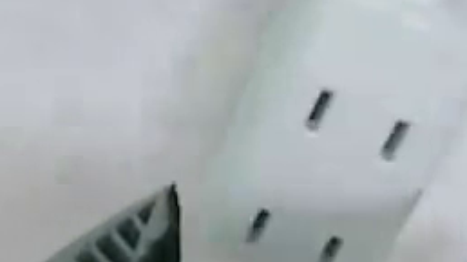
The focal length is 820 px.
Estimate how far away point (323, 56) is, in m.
0.12
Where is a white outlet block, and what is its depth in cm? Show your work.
Location: (346, 118)
Endpoints: (257, 70), (443, 152)
Size in the image = √((443 - 257)² + (152 - 70)²) = 203 px
Physical size ≈ 3.0 cm
Depth = focal length · physical size / size in the image = 820 · 3.0 / 203 = 12.1 cm
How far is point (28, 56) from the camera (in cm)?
13.8
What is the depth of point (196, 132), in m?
0.14
